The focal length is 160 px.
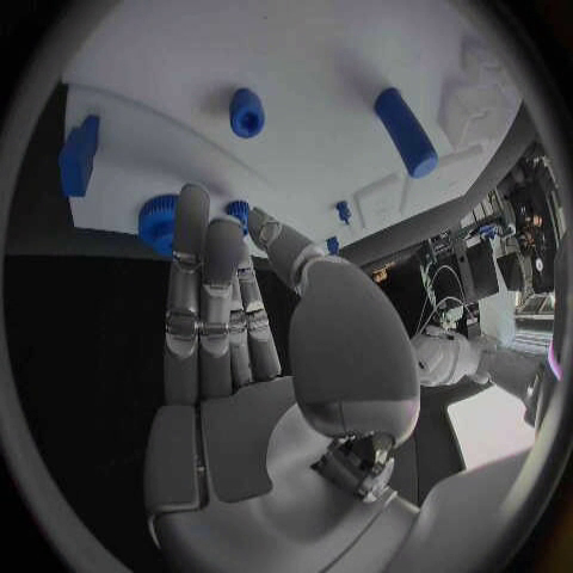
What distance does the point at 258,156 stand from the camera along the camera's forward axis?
0.083 m

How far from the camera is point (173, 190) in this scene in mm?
90

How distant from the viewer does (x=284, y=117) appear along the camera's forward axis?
62 mm

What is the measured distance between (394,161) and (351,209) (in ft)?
0.249

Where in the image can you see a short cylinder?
(405,130)

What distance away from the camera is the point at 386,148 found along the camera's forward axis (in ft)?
0.296

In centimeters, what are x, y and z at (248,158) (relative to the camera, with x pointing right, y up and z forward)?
(-1.9, 5.9, 8.2)

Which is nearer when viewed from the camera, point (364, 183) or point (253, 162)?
point (253, 162)

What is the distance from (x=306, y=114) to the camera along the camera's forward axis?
0.062 m

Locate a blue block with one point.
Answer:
(79, 156)

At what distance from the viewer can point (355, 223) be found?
0.726 feet

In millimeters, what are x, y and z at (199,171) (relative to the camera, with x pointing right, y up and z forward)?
(-51, 57, 84)

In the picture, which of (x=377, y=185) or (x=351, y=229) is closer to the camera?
(x=377, y=185)

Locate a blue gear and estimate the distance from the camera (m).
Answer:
[155,222], 0.097 m

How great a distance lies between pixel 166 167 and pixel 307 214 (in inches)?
5.47

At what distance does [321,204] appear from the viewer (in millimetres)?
158

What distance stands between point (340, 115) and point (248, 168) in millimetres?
61

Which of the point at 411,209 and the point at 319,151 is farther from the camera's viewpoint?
the point at 411,209

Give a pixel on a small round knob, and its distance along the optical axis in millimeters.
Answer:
(247,114), 46 millimeters

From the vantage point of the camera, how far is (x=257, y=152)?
7.9cm

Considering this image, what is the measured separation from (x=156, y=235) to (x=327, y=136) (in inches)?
5.16
